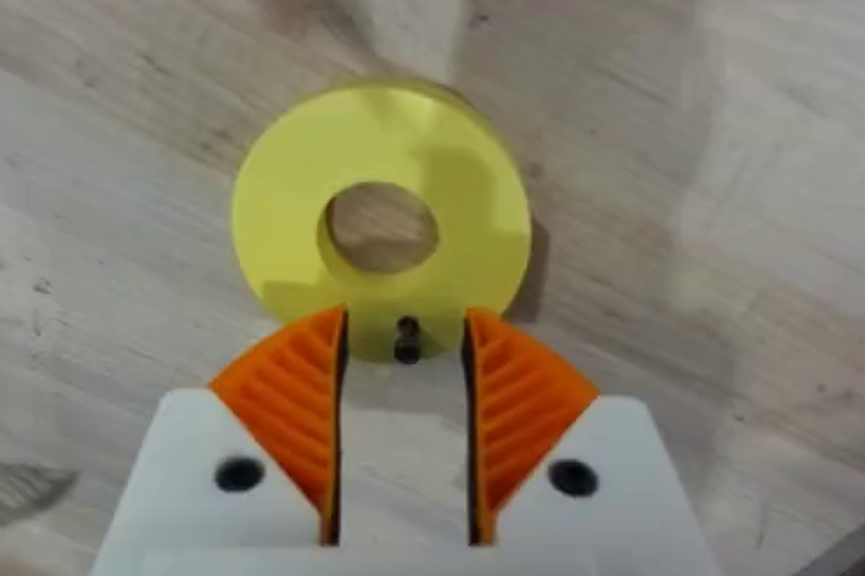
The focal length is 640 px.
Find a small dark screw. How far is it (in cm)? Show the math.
Location: (410, 338)
Opposite edges: (407, 316), (407, 363)
Apparent size = 363 − 316 = 47 px
Real size ≈ 1.6 cm
Depth = focal length × real size / apparent size = 640 × 1.6 / 47 = 21.8 cm
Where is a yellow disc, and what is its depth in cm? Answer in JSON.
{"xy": [384, 217], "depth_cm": 20.3}
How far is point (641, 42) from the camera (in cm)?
17.3
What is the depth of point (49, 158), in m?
0.208
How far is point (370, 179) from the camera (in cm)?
18.4
